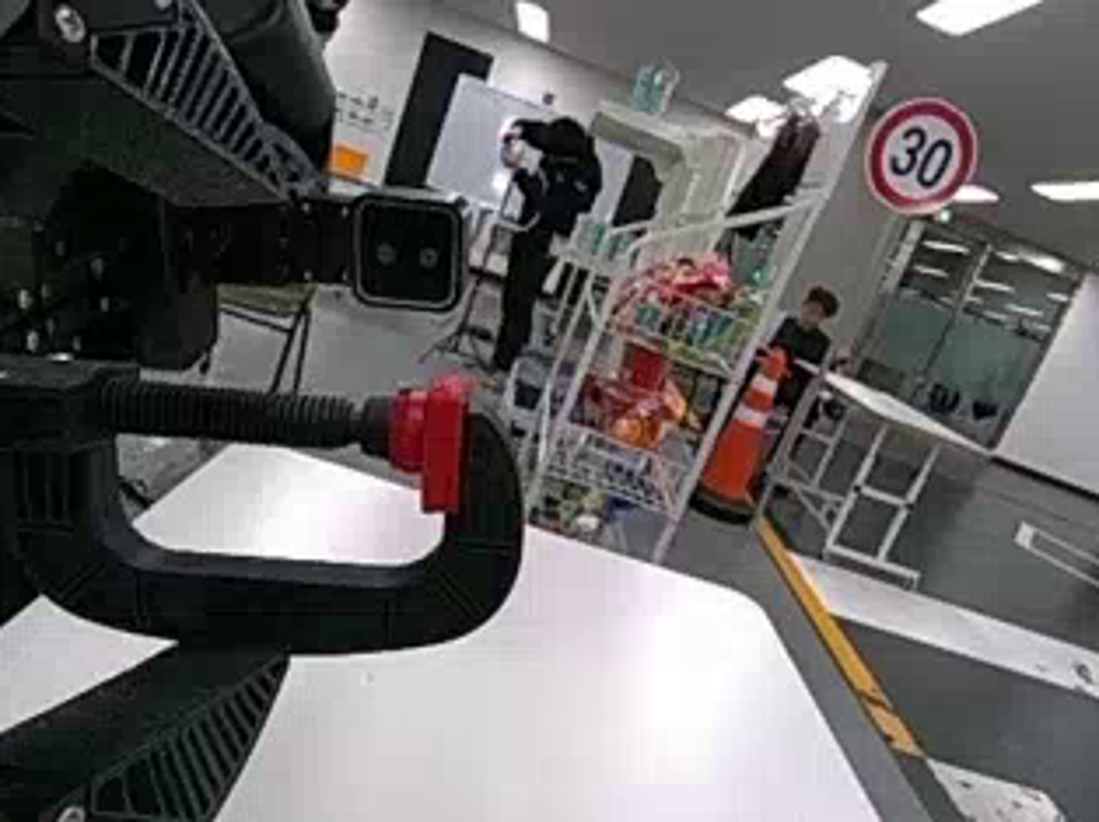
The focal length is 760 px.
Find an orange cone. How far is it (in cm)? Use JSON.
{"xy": [722, 494], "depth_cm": 345.8}
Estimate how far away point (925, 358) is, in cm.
622.4
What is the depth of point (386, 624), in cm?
16.2
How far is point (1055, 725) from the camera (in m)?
2.57
